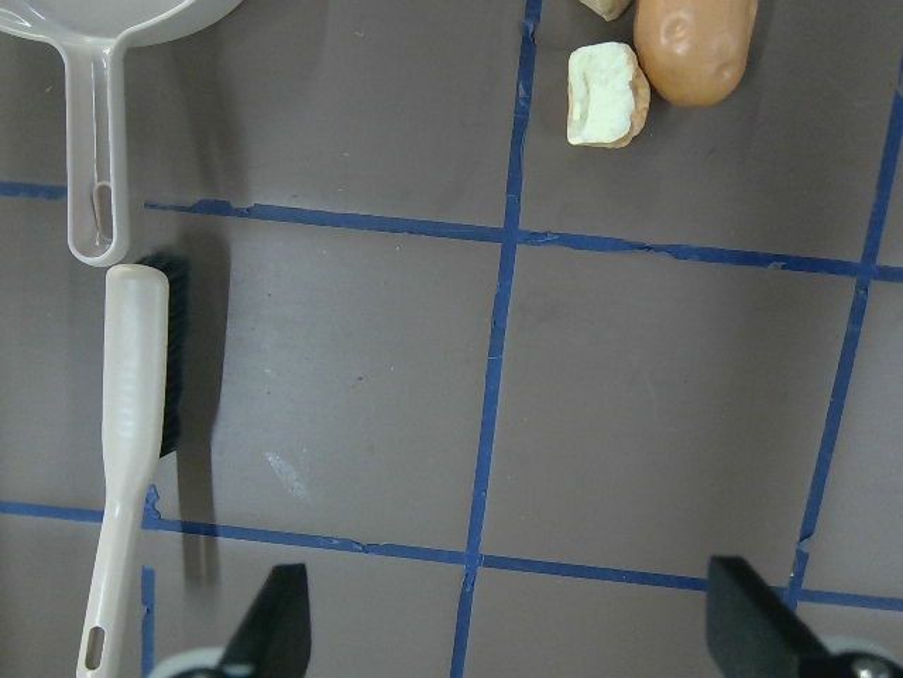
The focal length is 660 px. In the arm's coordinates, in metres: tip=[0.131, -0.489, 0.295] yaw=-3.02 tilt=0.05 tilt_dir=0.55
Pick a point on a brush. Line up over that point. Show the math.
Brush: pixel (146, 310)
Spot straight below the gripper: (492, 365)
Gap right in the picture ~ -0.213 m
Gap up in the picture ~ 0.047 m
Picture right, in the arm's axes = (cos(yaw), sin(yaw)) = (cos(-3.02), sin(-3.02)) = (-0.993, -0.121)
Picture up, in the arm's axes = (-sin(yaw), cos(yaw)) = (0.121, -0.993)
Move = gap right * picture right + gap up * picture up = -0.213 * (-0.993, -0.121) + 0.047 * (0.121, -0.993) = (0.217, -0.021) m
Target = tip + move = (0.131, -0.489) + (0.217, -0.021) = (0.348, -0.510) m
Distance to move = sqrt(0.217**2 + (-0.021)**2) = 0.218 m
Lined up before moving (within 0.02 m)? 0.218 >= 0.02, so no
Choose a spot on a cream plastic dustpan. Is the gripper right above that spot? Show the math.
Cream plastic dustpan: pixel (92, 34)
Spot straight below the gripper: (492, 365)
Gap right in the picture ~ -0.227 m
Gap up in the picture ~ 0.207 m
Picture right, in the arm's axes = (cos(yaw), sin(yaw)) = (cos(-3.02), sin(-3.02)) = (-0.993, -0.121)
Picture up, in the arm's axes = (-sin(yaw), cos(yaw)) = (0.121, -0.993)
Move = gap right * picture right + gap up * picture up = -0.227 * (-0.993, -0.121) + 0.207 * (0.121, -0.993) = (0.250, -0.178) m
Target = tip + move = (0.131, -0.489) + (0.250, -0.178) = (0.381, -0.667) m
Distance to move = sqrt(0.250**2 + (-0.178)**2) = 0.307 m
Lined up (within 0.02 m)? 0.307 >= 0.02, so no
